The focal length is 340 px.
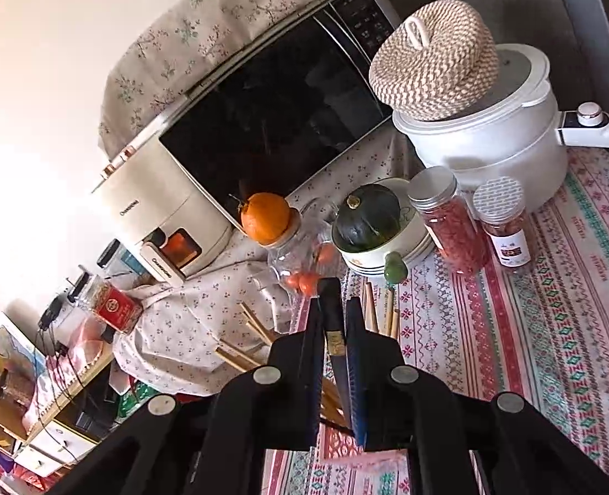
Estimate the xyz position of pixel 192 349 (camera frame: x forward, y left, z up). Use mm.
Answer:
(764, 273, -247)

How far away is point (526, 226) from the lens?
1.067ft

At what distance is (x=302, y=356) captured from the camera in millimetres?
92

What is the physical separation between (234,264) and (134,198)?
25.8cm

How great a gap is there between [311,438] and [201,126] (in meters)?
0.568

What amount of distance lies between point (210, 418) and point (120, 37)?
0.997m

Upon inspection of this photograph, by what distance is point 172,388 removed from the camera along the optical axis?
80.9cm

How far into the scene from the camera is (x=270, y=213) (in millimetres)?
527

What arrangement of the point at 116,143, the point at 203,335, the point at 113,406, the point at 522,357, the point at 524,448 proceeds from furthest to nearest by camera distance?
the point at 113,406, the point at 203,335, the point at 116,143, the point at 522,357, the point at 524,448

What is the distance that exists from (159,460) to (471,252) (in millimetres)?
427

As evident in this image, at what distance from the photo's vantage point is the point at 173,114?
0.521 m

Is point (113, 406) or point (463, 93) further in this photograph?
point (113, 406)

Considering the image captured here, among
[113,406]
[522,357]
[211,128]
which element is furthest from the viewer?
[113,406]

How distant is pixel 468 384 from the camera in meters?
0.334

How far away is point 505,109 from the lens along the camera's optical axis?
0.304 metres

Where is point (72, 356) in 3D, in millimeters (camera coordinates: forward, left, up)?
(888, 771, -367)

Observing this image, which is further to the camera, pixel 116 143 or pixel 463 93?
pixel 116 143

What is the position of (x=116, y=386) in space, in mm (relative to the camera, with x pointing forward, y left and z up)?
(940, 634, -466)

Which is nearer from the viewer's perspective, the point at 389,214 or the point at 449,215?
the point at 449,215

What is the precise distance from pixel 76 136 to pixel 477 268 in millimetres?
1047

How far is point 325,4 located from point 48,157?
0.906 metres

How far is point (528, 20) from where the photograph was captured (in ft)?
1.276

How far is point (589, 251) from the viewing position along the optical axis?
1.028 feet
